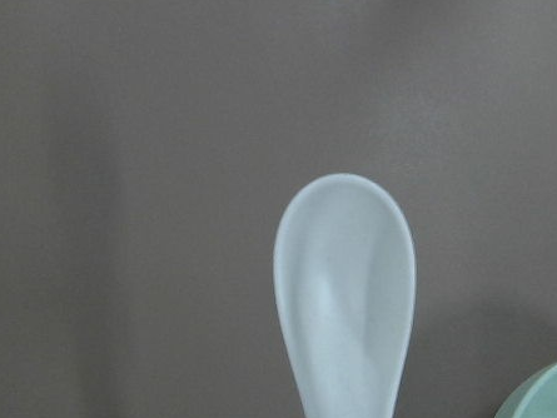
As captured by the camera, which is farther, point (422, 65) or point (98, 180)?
point (422, 65)

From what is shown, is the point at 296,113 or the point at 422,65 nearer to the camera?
the point at 296,113

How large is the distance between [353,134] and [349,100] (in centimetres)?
2.1

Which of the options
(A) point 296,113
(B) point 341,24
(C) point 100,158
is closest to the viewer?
(C) point 100,158

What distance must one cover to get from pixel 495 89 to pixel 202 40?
0.178m

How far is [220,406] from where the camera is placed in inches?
10.91

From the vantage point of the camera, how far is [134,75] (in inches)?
12.57

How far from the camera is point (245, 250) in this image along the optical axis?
0.987 feet

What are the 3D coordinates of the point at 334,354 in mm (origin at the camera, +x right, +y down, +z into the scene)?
(15, 38, 152)

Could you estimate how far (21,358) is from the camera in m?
0.271

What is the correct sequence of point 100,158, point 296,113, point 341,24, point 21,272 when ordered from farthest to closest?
point 341,24 → point 296,113 → point 100,158 → point 21,272

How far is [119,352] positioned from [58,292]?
0.041 meters

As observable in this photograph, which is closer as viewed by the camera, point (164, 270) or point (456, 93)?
point (164, 270)

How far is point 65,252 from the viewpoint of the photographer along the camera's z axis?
0.942 feet

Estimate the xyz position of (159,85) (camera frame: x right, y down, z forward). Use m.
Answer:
(-0.064, -0.066, 0.320)

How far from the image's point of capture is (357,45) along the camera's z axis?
0.347 meters

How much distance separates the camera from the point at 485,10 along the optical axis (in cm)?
37.1

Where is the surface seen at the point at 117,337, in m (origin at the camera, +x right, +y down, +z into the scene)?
(-0.077, 0.061, 0.279)

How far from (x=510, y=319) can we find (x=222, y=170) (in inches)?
6.96

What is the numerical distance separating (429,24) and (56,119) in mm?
225

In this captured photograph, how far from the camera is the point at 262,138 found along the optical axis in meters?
0.320

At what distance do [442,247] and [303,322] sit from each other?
0.602ft

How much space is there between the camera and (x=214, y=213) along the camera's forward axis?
0.997ft
